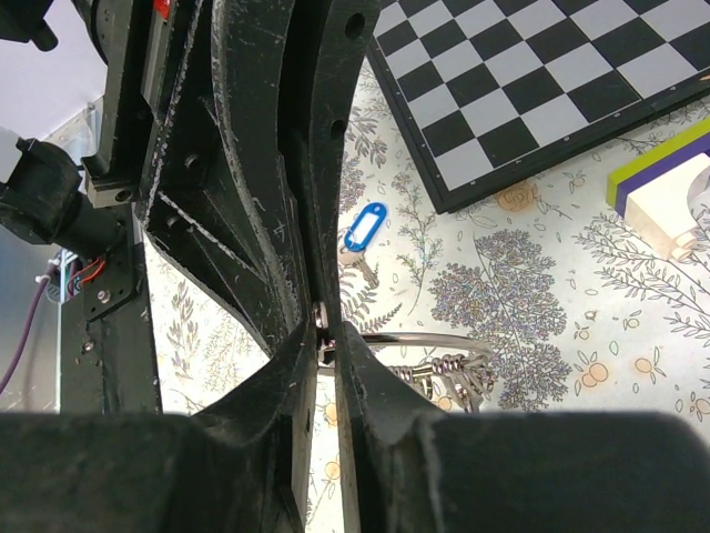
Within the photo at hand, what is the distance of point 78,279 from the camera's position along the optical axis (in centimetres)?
53.9

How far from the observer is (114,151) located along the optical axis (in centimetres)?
15.5

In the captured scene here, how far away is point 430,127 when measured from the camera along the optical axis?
406mm

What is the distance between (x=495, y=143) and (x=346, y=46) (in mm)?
261

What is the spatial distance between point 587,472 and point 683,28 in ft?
1.408

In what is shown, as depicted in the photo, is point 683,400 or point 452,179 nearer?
point 683,400

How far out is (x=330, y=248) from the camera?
15.8 centimetres

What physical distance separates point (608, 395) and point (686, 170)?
5.64 inches

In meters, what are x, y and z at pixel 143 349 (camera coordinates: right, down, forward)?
(-0.206, 0.081, 0.455)

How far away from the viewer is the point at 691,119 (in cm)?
34.3

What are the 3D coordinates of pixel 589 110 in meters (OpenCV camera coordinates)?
(0.169, -0.112, 0.355)

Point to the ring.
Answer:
[425, 338]

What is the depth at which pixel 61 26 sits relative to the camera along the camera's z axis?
0.630 meters

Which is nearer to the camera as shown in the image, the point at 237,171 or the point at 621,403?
the point at 237,171

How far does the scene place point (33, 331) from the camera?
1.762 ft

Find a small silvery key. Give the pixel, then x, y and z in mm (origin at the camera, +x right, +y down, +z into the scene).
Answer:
(365,269), at (8, 2, 396)

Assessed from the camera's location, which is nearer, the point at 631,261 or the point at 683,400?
the point at 683,400

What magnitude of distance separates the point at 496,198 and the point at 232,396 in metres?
0.328

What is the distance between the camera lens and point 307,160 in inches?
5.74
